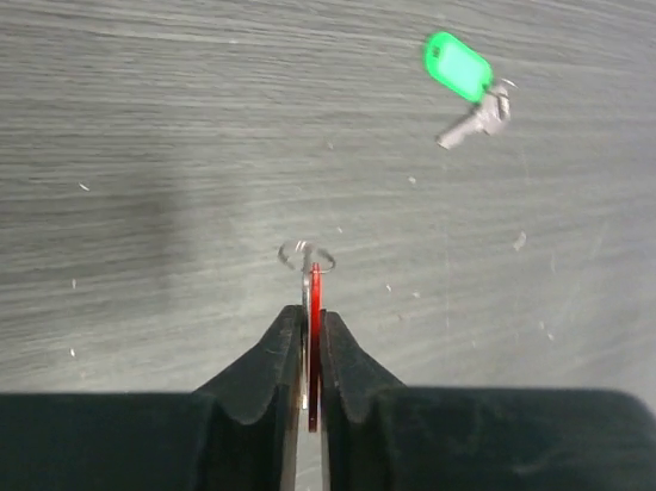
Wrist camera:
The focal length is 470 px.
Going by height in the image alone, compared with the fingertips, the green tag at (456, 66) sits higher.
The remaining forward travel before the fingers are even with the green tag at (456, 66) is 14.2 centimetres.
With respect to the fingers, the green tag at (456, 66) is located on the right.
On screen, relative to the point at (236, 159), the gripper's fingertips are lower.
